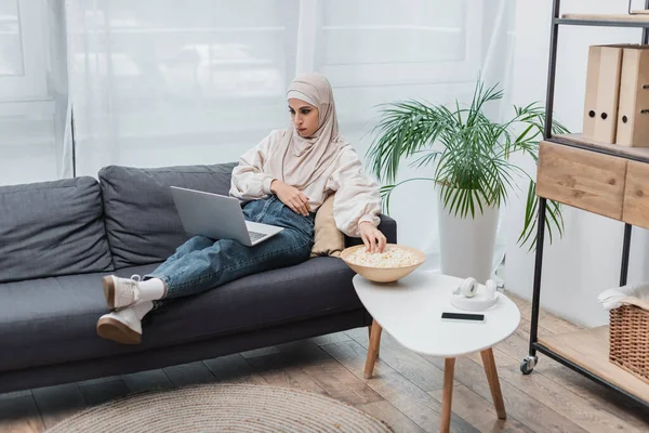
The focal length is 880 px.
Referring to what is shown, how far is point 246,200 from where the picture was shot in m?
3.36

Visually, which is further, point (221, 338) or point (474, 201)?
point (474, 201)

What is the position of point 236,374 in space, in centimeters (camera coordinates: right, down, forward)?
(-32, 56, 316)

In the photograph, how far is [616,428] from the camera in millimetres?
2764

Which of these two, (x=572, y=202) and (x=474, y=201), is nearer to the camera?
(x=572, y=202)

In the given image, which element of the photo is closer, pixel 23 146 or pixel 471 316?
pixel 471 316

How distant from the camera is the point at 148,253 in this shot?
3.26m

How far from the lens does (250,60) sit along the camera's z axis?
149 inches

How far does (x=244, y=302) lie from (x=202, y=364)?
1.48 feet

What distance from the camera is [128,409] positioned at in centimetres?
286

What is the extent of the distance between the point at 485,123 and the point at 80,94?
1650 millimetres

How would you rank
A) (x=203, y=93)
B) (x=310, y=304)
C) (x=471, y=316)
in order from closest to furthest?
(x=471, y=316), (x=310, y=304), (x=203, y=93)

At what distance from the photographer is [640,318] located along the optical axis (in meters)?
2.78

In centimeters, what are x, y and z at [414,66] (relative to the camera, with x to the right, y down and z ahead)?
(42, -70, 415)

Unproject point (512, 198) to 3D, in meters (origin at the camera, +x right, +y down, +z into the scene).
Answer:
(0.86, -0.08, 4.04)

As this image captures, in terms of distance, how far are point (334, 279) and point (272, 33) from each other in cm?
127

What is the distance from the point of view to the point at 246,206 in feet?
11.0

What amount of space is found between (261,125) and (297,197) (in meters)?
0.76

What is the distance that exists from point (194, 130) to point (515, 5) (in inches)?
66.8

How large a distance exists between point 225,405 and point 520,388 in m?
1.01

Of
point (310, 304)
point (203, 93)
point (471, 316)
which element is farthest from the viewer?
point (203, 93)

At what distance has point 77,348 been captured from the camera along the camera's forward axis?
8.93 ft

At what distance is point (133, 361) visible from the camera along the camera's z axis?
286cm
